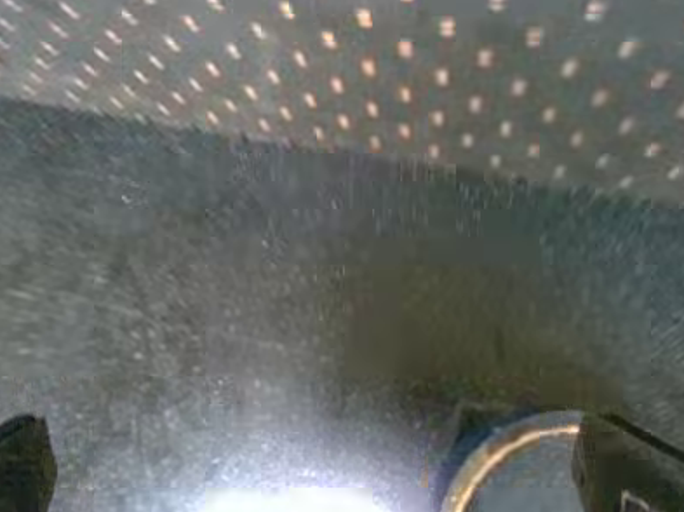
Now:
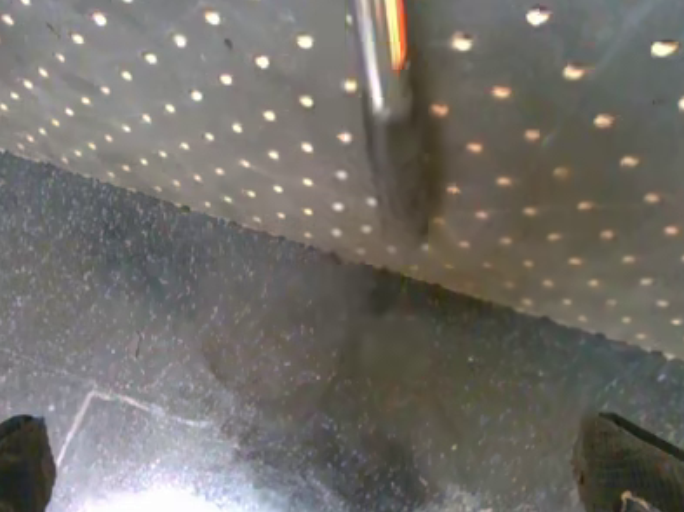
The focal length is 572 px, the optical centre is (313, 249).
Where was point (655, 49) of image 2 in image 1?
out of view
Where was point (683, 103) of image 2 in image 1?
out of view
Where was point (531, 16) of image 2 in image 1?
out of view
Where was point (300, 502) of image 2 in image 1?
out of view
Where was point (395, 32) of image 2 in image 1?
out of view
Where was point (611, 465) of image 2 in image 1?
on the gripper
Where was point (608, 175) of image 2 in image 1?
out of view
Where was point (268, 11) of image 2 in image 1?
out of view
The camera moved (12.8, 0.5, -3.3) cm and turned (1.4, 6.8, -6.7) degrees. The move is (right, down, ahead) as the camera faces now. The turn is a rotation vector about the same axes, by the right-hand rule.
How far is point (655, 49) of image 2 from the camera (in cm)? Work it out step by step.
Same point in image 1: out of view, so can't triangulate
Depth: about 12.0 cm
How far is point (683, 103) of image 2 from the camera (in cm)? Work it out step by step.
Same point in image 1: out of view, so can't triangulate
Depth: about 13.0 cm
